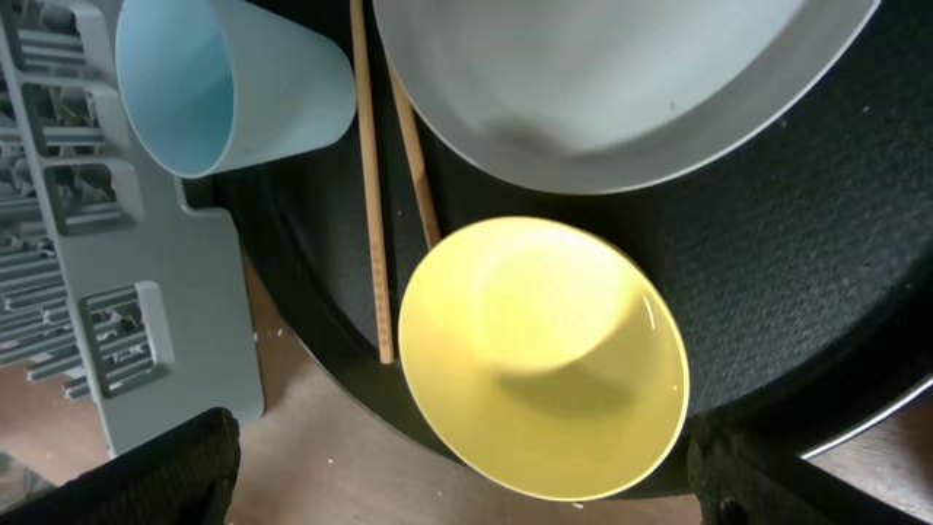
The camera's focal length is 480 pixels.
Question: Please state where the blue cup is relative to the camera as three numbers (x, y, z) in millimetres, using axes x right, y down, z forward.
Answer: [-118, -84, 227]

